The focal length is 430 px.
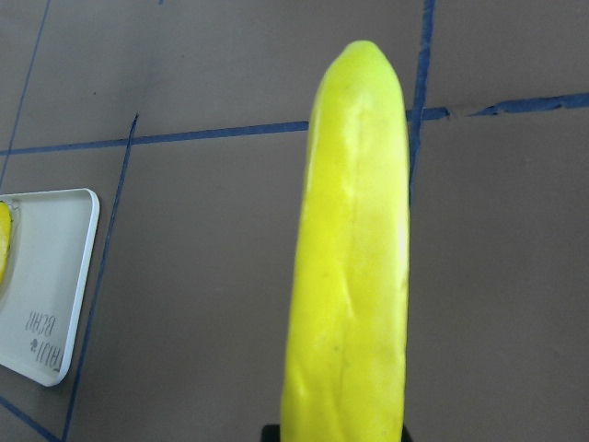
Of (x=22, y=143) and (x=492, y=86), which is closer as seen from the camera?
(x=492, y=86)

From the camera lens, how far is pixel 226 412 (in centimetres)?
39.6

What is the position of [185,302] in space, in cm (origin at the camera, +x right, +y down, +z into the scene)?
(-11.8, 8.9, 45.7)

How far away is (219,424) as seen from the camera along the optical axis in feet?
1.306

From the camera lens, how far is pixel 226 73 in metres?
0.495

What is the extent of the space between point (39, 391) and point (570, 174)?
670 mm

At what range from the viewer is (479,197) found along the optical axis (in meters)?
0.306

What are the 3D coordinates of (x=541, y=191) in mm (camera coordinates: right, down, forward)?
(165, -19, 285)

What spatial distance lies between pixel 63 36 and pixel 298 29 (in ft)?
1.851

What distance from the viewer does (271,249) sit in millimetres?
404

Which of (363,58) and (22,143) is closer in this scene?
(363,58)

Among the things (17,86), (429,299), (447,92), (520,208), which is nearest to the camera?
(520,208)

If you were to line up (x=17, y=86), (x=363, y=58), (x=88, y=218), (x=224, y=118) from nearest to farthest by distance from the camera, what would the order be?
(x=363, y=58) < (x=224, y=118) < (x=88, y=218) < (x=17, y=86)

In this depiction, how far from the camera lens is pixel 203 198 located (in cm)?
47.3

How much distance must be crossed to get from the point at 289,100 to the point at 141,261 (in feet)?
0.860

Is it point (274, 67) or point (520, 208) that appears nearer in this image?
point (520, 208)

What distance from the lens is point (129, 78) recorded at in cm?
61.8

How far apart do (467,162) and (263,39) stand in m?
0.274

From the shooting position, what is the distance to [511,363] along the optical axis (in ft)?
0.900

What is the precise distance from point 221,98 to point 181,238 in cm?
16.6

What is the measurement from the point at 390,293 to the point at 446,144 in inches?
9.93

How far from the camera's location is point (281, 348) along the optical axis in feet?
1.232

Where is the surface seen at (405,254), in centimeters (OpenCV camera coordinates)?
(2.9, 0.9, 11.1)
